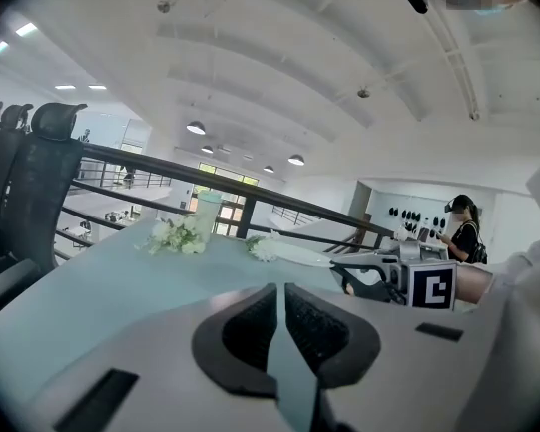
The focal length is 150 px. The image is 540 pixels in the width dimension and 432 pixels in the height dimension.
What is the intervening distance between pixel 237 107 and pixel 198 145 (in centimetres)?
287.4

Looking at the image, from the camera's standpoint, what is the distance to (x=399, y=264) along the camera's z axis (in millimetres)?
158

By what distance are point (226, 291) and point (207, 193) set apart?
32.8 centimetres

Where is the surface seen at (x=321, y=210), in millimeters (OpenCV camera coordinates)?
(343, -39, 961)

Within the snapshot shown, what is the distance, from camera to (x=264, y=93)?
10.663 ft

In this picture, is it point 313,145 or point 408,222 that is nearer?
point 408,222

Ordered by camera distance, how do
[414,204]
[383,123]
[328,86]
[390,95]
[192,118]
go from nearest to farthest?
[390,95] → [328,86] → [383,123] → [414,204] → [192,118]

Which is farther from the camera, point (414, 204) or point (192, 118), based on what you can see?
point (192, 118)

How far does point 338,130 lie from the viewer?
380.6cm

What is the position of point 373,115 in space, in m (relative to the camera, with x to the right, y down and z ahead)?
(2.486, -2.446, 2.754)

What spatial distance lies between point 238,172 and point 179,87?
14.182 ft

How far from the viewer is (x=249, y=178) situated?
7.17 m

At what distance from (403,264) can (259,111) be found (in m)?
4.98

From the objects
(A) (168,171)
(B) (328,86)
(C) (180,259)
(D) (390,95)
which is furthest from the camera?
(B) (328,86)

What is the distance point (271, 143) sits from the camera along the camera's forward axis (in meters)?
5.45

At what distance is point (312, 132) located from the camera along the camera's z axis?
4.28 meters

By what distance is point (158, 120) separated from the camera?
3.91 metres

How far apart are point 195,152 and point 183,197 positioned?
2087 mm

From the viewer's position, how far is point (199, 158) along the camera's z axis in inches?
245.81

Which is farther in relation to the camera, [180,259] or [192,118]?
[192,118]

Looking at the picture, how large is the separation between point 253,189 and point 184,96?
16.259 feet

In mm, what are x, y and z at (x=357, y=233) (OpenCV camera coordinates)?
(1976, 416, 3084)

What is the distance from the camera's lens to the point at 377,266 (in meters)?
0.19
